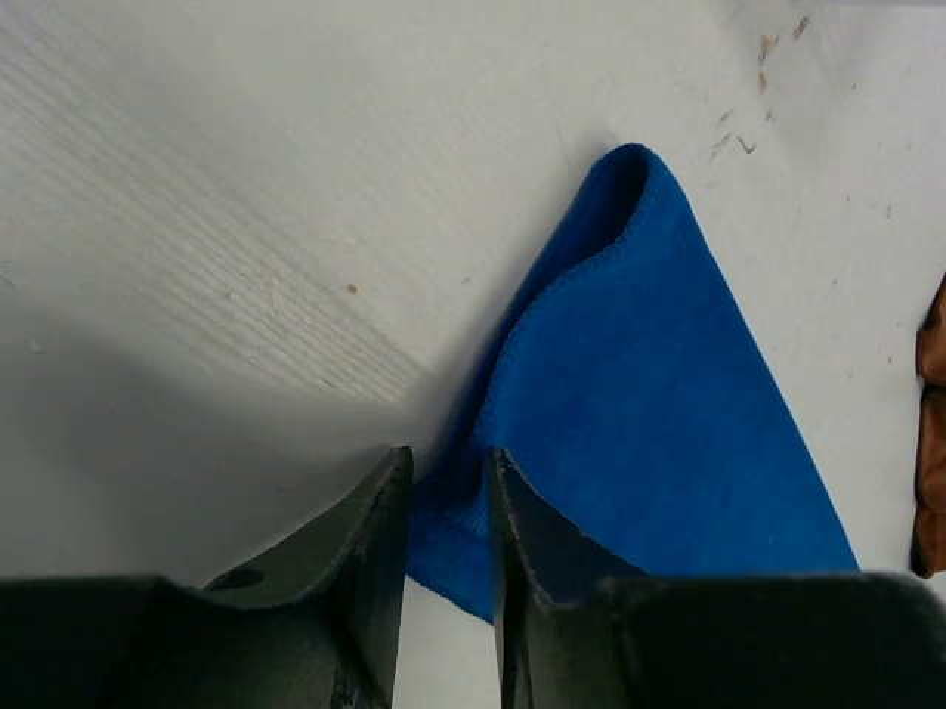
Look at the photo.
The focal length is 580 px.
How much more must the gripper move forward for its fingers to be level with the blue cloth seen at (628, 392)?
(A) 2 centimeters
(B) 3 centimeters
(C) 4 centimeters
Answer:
C
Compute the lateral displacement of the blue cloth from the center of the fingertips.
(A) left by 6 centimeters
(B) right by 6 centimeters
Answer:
B
